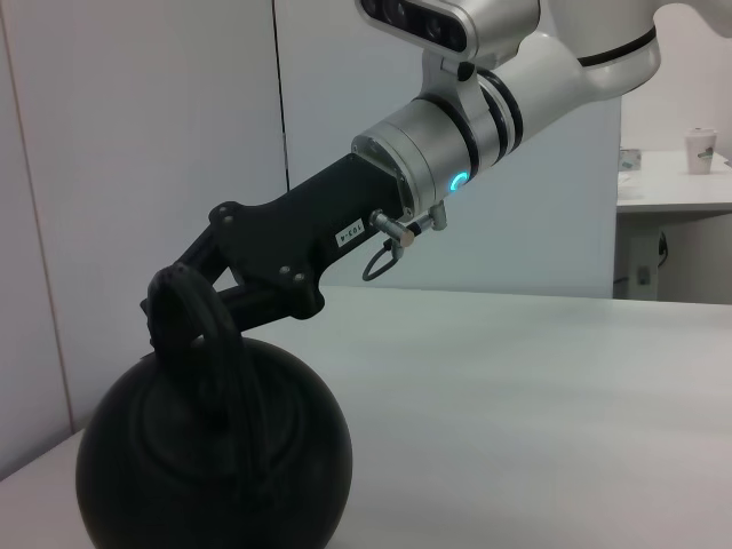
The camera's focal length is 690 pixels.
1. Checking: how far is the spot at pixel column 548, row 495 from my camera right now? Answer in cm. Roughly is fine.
Looks like 44 cm.
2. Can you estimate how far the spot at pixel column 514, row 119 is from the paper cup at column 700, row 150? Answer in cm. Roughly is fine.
I get 189 cm.
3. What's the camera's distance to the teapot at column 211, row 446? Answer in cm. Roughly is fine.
32 cm or so.
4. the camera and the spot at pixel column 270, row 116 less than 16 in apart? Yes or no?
no
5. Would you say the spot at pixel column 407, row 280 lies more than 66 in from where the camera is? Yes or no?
no
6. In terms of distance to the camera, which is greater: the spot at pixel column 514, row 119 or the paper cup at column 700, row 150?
The paper cup at column 700, row 150 lies farther out.
